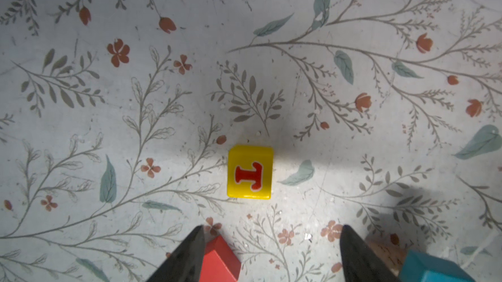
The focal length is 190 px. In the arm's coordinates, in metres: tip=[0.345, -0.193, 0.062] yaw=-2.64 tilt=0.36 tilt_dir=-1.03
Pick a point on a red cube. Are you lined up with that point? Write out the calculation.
Red cube: at (221, 265)
Spot straight below the gripper: (271, 192)
Offset right in the picture ≈ -0.036 m
Offset up in the picture ≈ -0.044 m
Picture right, in the arm's axes = (cos(yaw), sin(yaw)) = (cos(-2.64), sin(-2.64)) = (-0.877, -0.481)
Picture up, in the arm's axes = (-sin(yaw), cos(yaw)) = (0.481, -0.877)
Move = offset right × picture right + offset up × picture up = -0.036 × (-0.877, -0.481) + (-0.044) × (0.481, -0.877) = (0.010, 0.056) m
New position = tip + move = (0.345, -0.193) + (0.010, 0.056) = (0.355, -0.137) m
Distance to move = √(0.010² + 0.056²) = 0.057 m
Lined up (within 0.02 m)? 0.057 ≥ 0.02, so no
